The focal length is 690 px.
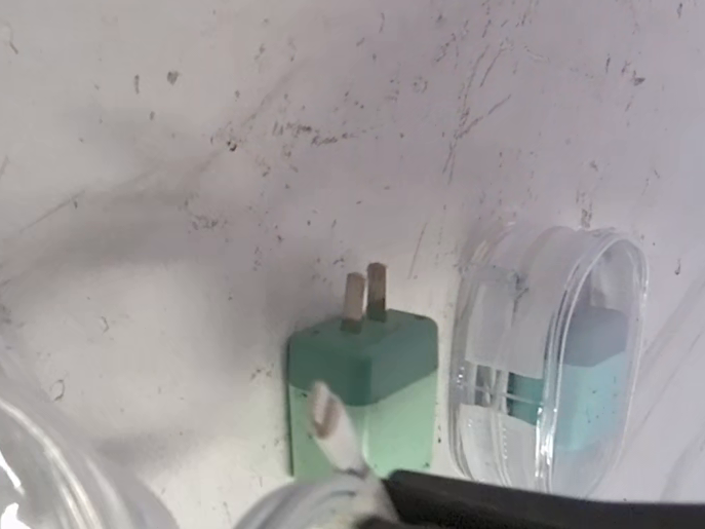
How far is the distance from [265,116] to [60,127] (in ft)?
0.206

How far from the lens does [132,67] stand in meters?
0.149

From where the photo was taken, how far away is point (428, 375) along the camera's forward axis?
216 mm

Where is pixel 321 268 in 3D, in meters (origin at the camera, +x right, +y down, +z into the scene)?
(-0.011, 0.001, 0.213)

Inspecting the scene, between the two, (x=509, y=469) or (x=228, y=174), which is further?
(x=509, y=469)

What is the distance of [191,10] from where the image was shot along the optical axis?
161mm

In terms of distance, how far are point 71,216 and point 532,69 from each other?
21.9 centimetres

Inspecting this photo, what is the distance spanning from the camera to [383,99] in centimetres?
22.8

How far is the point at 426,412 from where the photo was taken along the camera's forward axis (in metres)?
0.218

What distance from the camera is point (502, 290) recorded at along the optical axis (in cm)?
27.8

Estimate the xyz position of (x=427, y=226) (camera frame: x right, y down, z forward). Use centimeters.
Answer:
(2.2, -1.2, 25.9)

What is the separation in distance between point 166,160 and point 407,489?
85 mm

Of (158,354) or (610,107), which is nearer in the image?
(158,354)

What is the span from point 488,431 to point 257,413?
119 millimetres

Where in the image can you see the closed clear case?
[553,364]

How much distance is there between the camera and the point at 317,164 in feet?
0.675

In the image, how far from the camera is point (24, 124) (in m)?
0.128

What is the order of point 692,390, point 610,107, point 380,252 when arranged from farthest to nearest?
point 692,390 → point 610,107 → point 380,252
